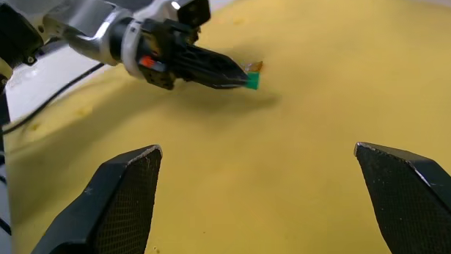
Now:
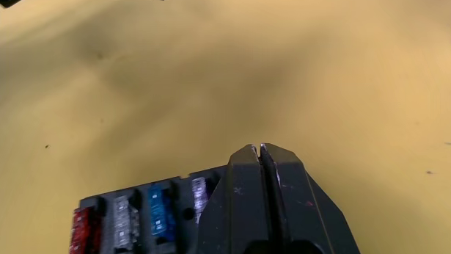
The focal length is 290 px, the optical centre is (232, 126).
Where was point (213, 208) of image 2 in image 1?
on the gripper
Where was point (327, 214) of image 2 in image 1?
on the gripper
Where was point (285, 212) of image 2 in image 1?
on the gripper
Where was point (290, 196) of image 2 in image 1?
on the gripper
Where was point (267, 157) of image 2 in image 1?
on the gripper
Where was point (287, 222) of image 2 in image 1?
on the gripper
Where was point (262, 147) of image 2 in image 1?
on the gripper
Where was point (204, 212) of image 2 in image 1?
on the gripper
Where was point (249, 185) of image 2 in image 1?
on the gripper
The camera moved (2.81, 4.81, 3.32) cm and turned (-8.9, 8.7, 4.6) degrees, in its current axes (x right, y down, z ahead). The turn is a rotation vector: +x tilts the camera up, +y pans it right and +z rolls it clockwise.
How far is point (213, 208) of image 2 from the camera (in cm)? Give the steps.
In image 1: it moves with the camera, so can't triangulate
Estimated depth: about 6.7 cm
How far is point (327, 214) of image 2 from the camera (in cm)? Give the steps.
In image 1: it moves with the camera, so can't triangulate
Estimated depth: about 6.5 cm
